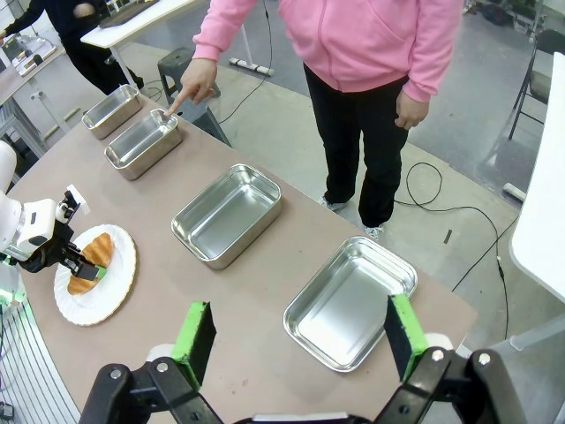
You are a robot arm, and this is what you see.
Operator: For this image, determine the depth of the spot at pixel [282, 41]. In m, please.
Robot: 2.688 m
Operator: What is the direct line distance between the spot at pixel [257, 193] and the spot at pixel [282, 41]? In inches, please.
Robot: 103.8 in
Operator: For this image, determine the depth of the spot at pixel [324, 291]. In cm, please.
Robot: 48.1 cm
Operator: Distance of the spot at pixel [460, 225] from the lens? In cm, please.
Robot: 146.4 cm
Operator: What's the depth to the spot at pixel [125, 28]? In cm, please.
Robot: 114.2 cm
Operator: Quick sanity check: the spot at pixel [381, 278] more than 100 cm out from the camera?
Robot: No
